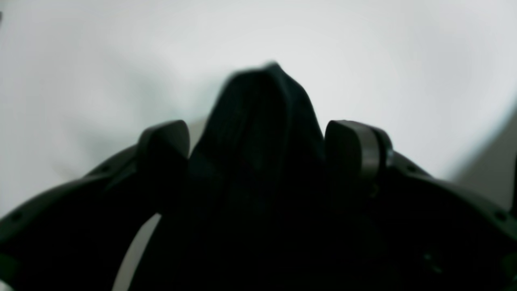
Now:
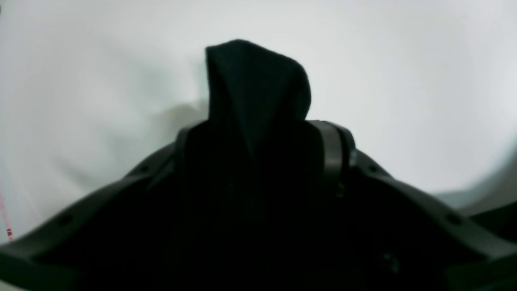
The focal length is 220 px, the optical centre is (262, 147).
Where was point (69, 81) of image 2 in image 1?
[55, 98]
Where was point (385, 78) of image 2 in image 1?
[329, 111]
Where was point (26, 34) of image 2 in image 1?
[18, 53]
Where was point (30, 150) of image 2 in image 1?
[12, 161]
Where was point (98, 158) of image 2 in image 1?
[77, 171]
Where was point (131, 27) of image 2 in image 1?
[116, 54]
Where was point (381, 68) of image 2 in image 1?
[326, 102]
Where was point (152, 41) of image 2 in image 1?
[134, 68]
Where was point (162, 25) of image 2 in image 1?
[144, 54]
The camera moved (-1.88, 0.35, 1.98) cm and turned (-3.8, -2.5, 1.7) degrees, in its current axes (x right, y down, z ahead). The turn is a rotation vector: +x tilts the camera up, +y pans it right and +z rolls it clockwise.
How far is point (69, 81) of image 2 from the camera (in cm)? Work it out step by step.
Same point in image 1: (55, 98)
Lens distortion: small
Without the rotation = (55, 98) rotated by (3.8, 2.5, -1.7) degrees = (68, 91)
Disparity in y = 91 - 81 = 10 px
Pixels from centre = 91 - 147 = -56 px
Depth = (focal length × move down - pixels from centre × move ahead) / disparity = (220 × 0.35 - (-56) × 1.98) / 10 = (77 - (-110.88)) / 10 = 187.88 / 10 = 18.8 cm
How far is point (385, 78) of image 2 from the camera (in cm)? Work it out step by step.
Same point in image 1: (329, 111)
Lens distortion: small
Without the rotation = (329, 111) rotated by (3.8, 2.5, -1.7) degrees = (339, 93)
Disparity in x = 339 - 385 = -46 px
Pixels from centre = 339 - 262 = 77 px
Depth = (focal length × move right - pixels from centre × move ahead) / disparity = (220 × (-1.88) - 77 × 1.98) / (-46) = (-413.6 - 152.46) / (-46) = -566.06 / (-46) = 12.3 cm
